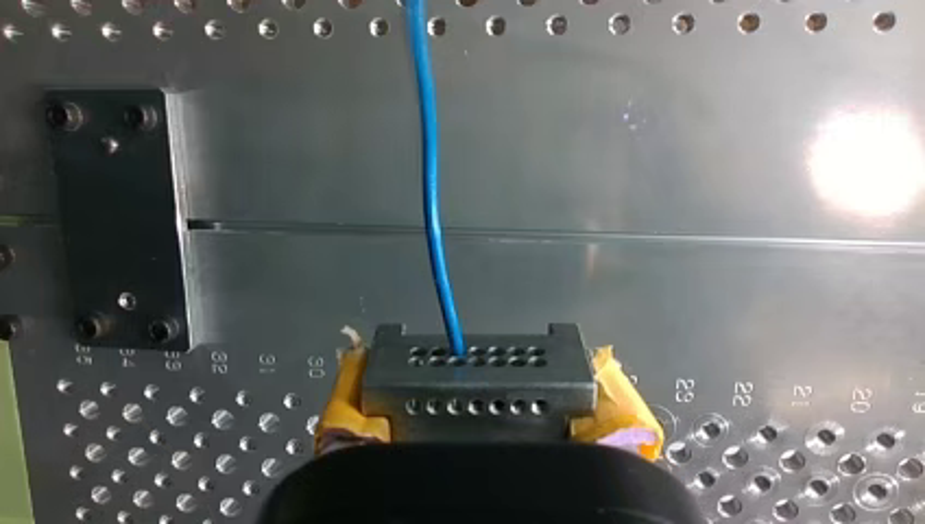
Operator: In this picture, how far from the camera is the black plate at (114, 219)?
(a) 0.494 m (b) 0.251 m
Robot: b
